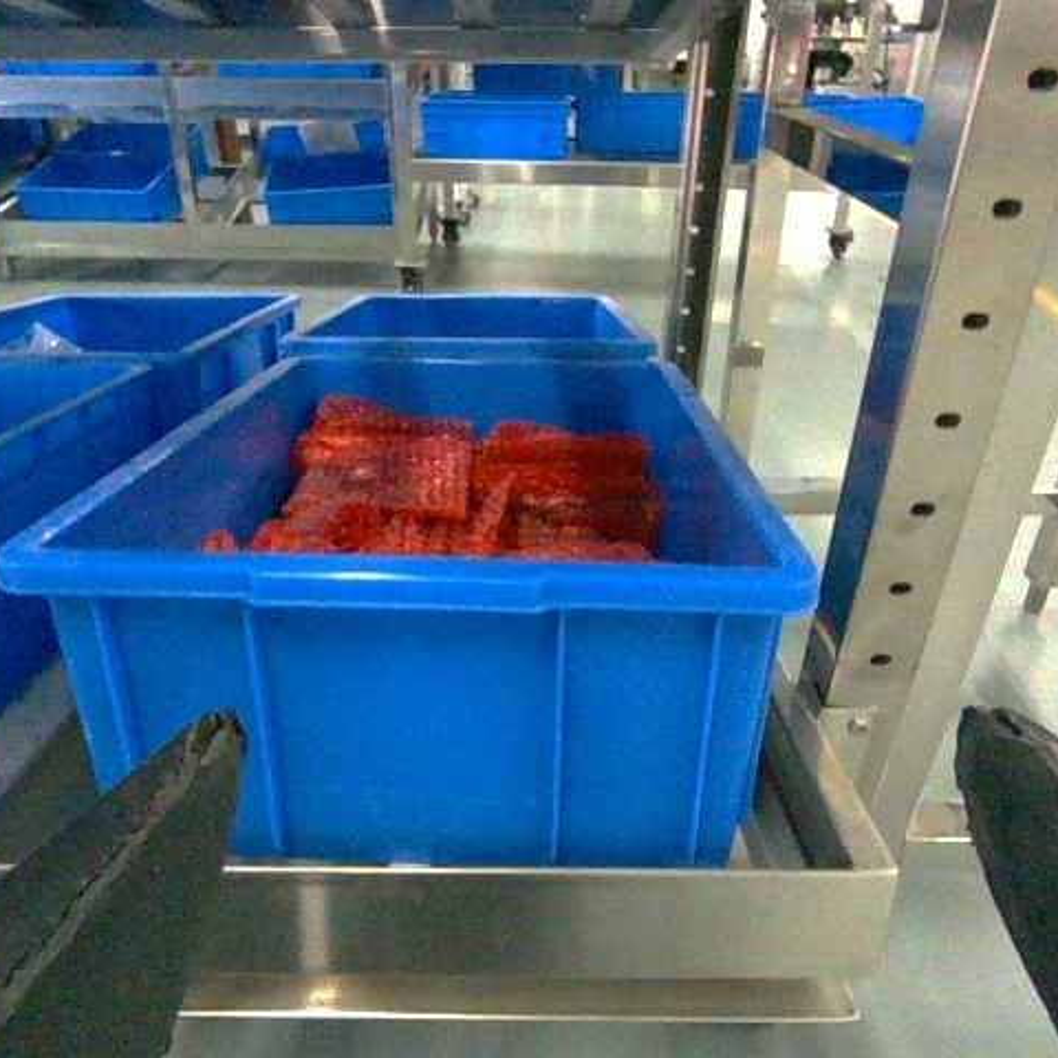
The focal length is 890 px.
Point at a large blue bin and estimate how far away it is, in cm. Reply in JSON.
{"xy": [444, 710], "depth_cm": 39.1}
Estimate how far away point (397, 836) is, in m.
0.426
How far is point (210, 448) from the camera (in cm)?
57.7
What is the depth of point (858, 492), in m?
0.476
